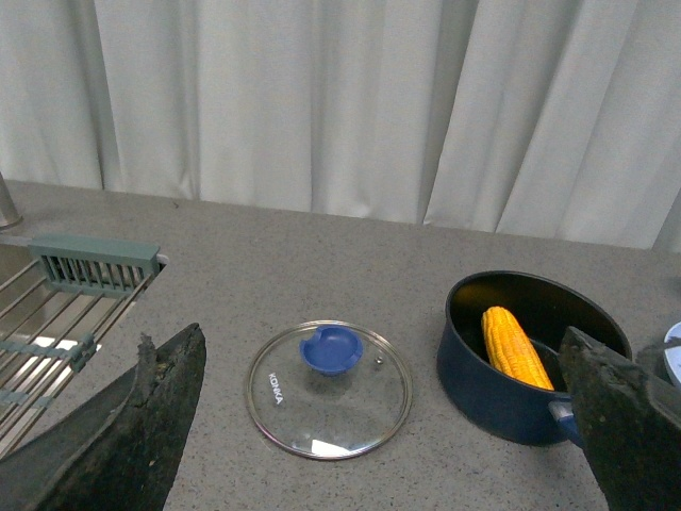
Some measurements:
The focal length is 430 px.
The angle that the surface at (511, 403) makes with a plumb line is 7 degrees.
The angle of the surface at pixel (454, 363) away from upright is 3 degrees.
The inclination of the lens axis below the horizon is 33 degrees.
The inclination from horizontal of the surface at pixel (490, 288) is 84 degrees.
